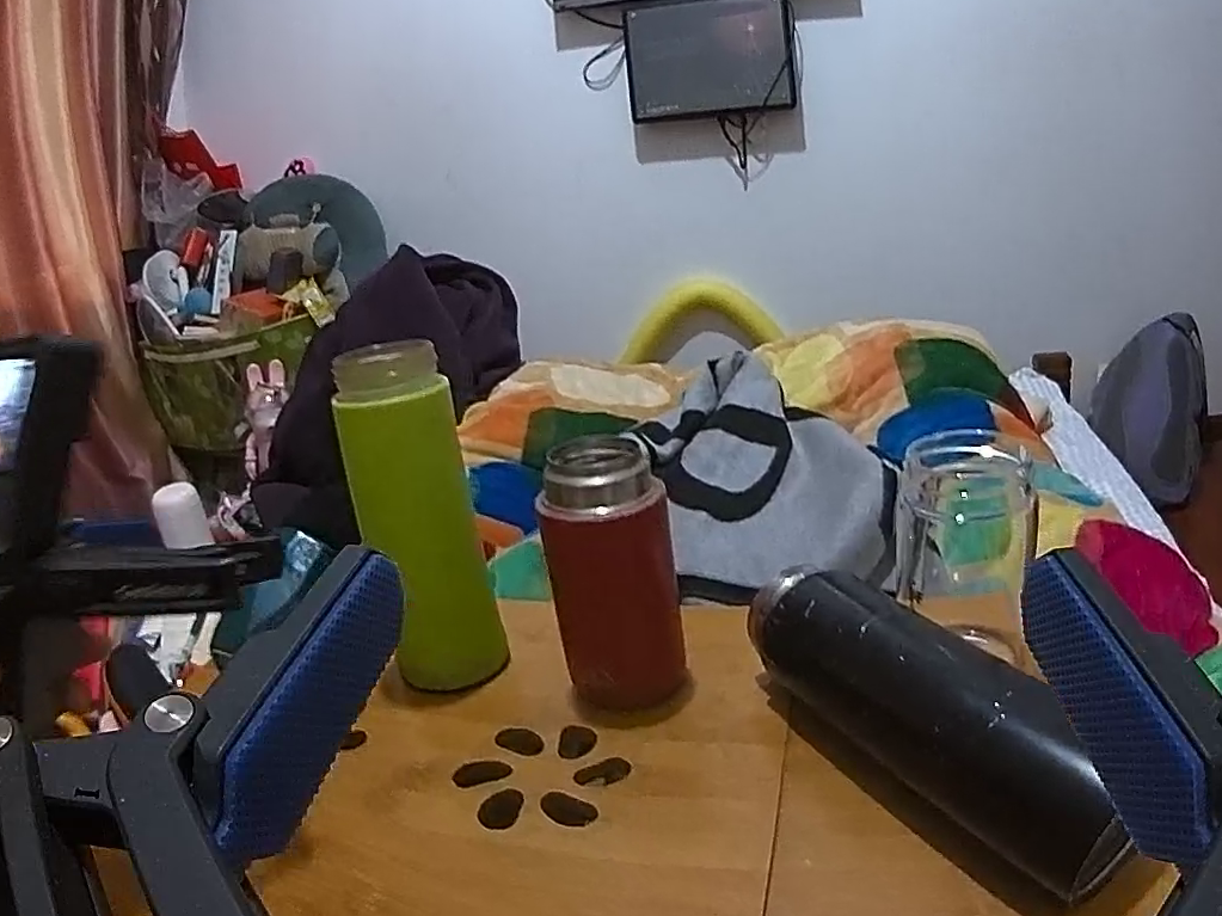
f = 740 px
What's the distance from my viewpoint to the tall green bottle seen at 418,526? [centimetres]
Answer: 33.7
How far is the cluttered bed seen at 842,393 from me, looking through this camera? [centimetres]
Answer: 100.9
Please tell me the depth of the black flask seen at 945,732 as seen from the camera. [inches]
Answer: 9.0
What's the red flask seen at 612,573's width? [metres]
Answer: 0.059
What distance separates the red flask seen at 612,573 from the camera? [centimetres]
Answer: 31.6
